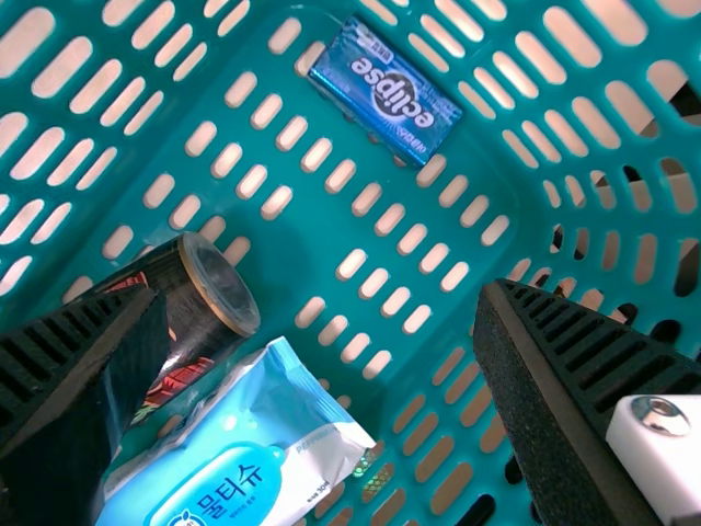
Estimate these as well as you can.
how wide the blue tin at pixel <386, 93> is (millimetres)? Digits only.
39
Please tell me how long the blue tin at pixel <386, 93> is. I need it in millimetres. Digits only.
75
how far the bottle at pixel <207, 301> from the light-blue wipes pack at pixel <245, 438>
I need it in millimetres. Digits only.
74
